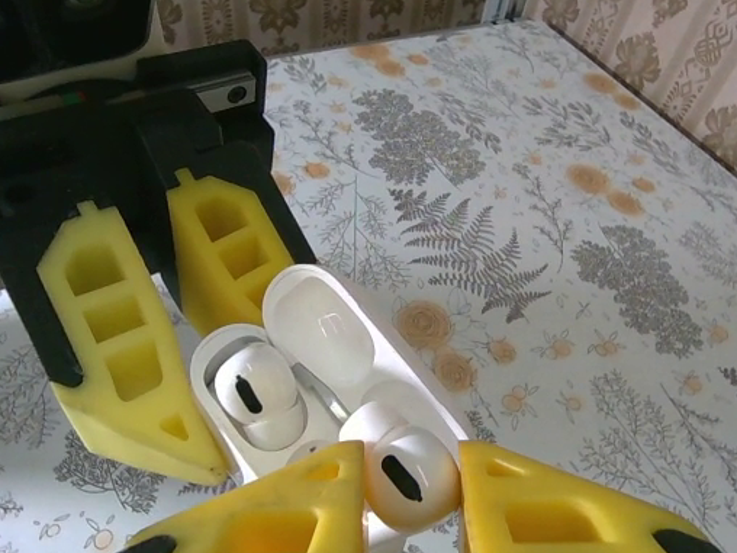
Would a 1.3 inches gap between the fingers be too small for the earbud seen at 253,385? True or false? Answer: false
To place the earbud at the horizontal centre of the image, should we move it left or right? Answer: right
Looking through the camera, how would the white oblong charging case seen at 324,324 have to move, left/right, up/down and forward/back, to end up at the earbud seen at 253,385? In inches, please. Answer: left by 0.5, then down by 0.4, then back by 0.4
